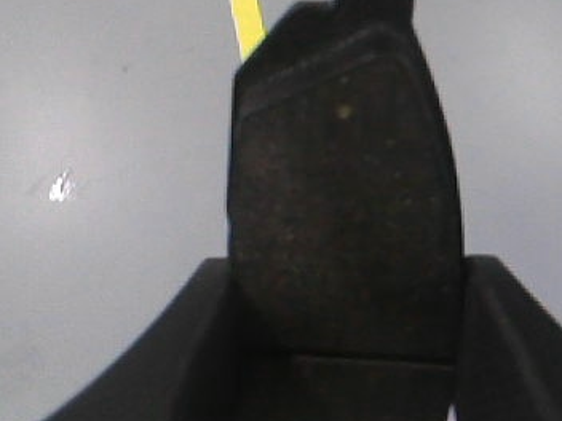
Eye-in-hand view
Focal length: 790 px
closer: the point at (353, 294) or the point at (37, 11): The point at (353, 294)
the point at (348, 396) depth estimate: 0.13 metres
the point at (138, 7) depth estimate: 1.61 metres
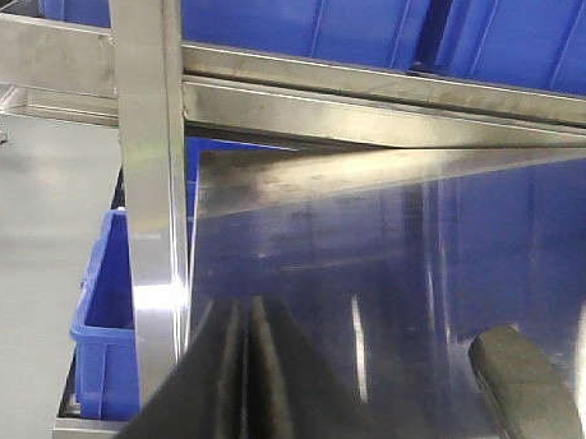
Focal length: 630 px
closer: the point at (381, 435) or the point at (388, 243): The point at (381, 435)
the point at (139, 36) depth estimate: 0.57 metres
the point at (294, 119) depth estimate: 0.65 metres
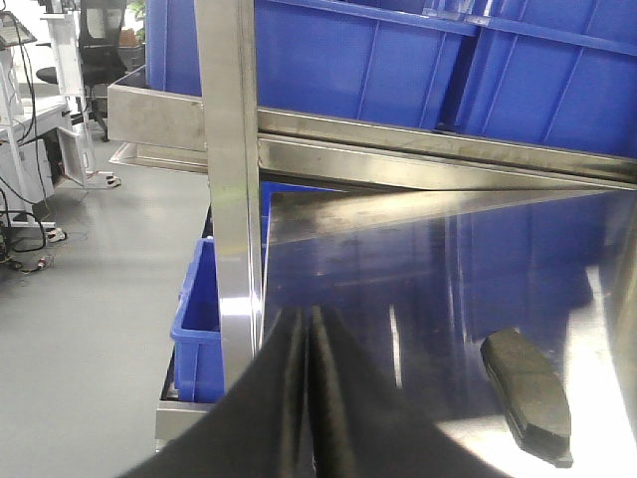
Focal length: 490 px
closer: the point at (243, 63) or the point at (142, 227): The point at (243, 63)
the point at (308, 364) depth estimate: 0.10 metres
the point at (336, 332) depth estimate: 0.10 metres
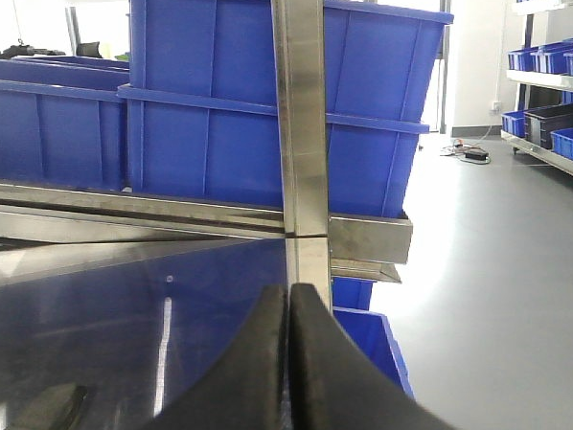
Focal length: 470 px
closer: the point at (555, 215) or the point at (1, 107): The point at (1, 107)
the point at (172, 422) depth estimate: 0.07 metres
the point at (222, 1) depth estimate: 0.66 metres
